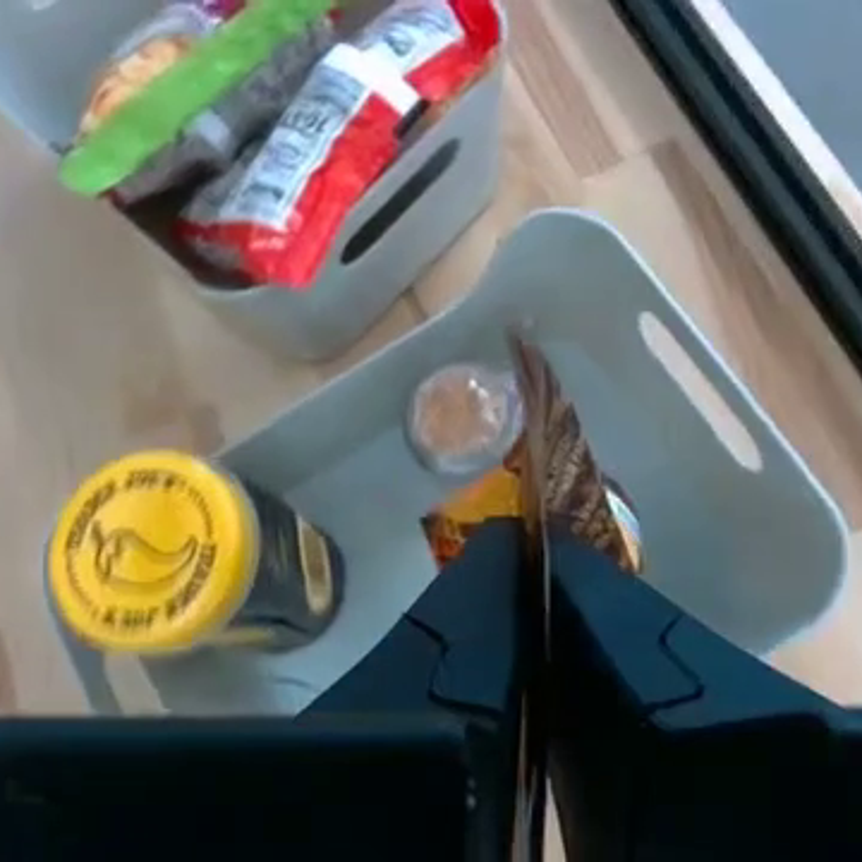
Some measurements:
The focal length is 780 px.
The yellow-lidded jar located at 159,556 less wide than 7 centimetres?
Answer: yes
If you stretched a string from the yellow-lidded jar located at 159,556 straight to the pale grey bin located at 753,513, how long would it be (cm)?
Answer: about 16.6 centimetres
